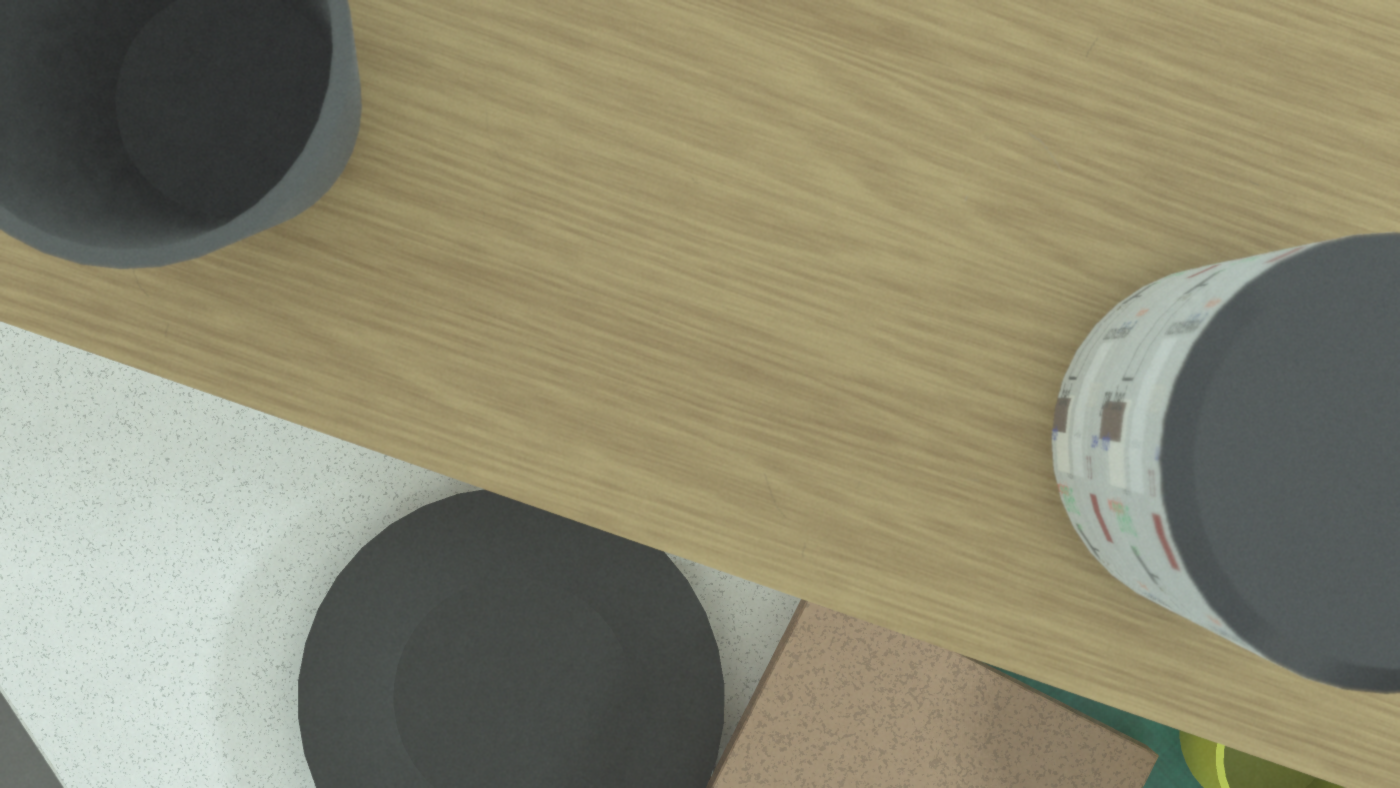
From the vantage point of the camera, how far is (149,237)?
0.420 m

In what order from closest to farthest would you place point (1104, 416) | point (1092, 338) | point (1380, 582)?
point (1380, 582) < point (1104, 416) < point (1092, 338)

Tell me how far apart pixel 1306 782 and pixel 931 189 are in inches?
25.85

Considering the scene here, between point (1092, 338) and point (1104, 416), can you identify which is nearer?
point (1104, 416)

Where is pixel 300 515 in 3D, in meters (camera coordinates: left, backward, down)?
(0.168, -1.077, 0.051)

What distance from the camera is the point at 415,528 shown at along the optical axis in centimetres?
106.2

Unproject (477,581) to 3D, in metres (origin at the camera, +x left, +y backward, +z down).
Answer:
(0.093, -1.072, 0.078)

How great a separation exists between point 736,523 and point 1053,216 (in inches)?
3.28

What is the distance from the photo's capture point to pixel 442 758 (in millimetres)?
1073

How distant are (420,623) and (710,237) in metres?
0.614

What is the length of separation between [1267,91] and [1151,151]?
25 mm

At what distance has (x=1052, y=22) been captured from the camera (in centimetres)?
48.4

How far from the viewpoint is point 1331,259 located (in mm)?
364

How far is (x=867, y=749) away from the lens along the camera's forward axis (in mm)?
1045

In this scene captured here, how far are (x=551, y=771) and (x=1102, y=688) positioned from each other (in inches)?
24.14

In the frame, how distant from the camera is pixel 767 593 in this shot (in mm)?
1077

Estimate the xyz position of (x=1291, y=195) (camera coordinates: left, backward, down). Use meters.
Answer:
(-0.112, -0.484, -0.037)

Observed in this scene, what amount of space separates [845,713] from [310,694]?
8.73 inches

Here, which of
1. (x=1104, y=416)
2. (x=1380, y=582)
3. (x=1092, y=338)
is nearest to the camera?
(x=1380, y=582)

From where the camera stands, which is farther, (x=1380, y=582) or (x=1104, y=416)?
(x=1104, y=416)

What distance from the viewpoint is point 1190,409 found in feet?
1.193

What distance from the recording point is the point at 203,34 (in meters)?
0.480
